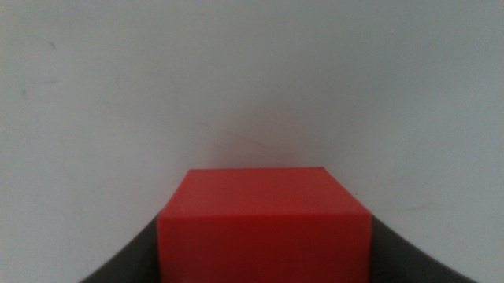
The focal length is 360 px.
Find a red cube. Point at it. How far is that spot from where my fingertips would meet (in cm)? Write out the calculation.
Where the fingertips would meet: at (263, 234), depth ≈ 11.9 cm
Red cube: at (260, 225), depth ≈ 9.3 cm
Ahead = object depth - fingertip depth = 9.3 - 11.9 = -2.6 cm
Right of the fingertips ≈ -0.2 cm
Down from the fingertips ≈ -0.9 cm
Straight-line distance = sqrt(ahead^2 + right^2 + down^2) = sqrt((-2.6)^2 + (-0.2)^2 + (-0.9)^2) = 2.8 cm
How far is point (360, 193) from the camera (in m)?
0.149
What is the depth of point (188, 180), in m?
0.130
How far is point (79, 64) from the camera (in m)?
0.134
